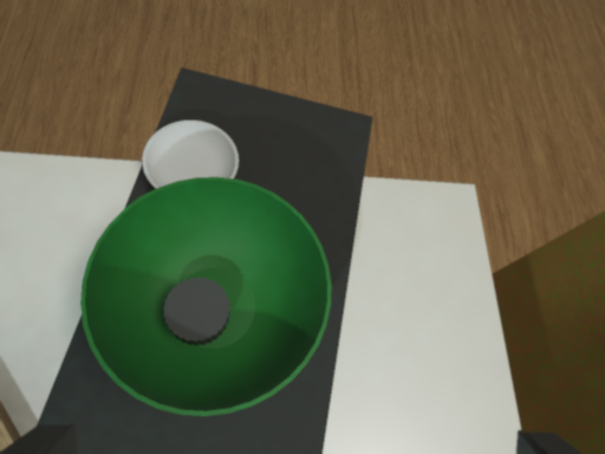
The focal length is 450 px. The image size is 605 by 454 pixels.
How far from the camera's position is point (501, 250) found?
1.363 m

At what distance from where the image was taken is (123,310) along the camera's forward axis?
364mm

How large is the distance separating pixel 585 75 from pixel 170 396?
1988 millimetres

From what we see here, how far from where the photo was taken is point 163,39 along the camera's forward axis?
4.865 ft

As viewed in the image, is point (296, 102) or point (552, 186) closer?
point (296, 102)

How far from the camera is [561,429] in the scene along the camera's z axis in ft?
2.174

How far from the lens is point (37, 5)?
4.782 feet

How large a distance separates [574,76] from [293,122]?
1.690 meters

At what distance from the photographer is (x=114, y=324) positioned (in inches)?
13.71

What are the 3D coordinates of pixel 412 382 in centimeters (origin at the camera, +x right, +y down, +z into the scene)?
(10.2, 14.3, 41.0)

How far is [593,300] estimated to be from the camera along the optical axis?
61.6 centimetres

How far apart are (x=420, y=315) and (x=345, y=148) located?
197 mm

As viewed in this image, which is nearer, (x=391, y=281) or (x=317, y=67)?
(x=391, y=281)

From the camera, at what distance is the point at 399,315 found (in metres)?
0.433

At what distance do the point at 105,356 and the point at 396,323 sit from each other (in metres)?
0.257

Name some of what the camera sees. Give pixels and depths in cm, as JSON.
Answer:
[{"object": "bowl", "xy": [228, 252], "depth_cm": 41.9}, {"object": "cap", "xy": [196, 311], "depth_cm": 37.2}]

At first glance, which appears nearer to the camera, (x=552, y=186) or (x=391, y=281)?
(x=391, y=281)

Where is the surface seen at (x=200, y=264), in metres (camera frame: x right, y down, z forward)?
(-0.095, 0.035, 0.414)
